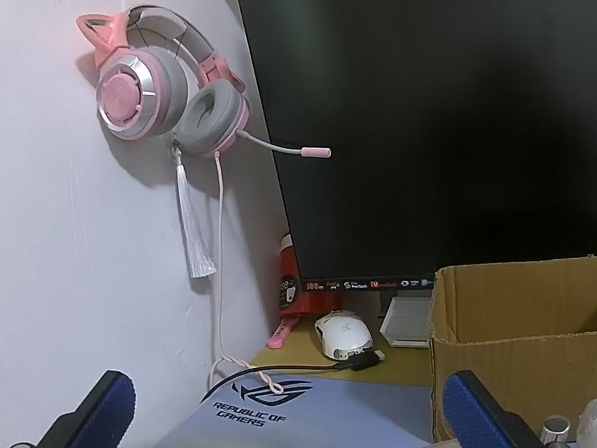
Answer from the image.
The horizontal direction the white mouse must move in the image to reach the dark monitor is right.
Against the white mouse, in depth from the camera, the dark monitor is closer.
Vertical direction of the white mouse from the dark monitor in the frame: down
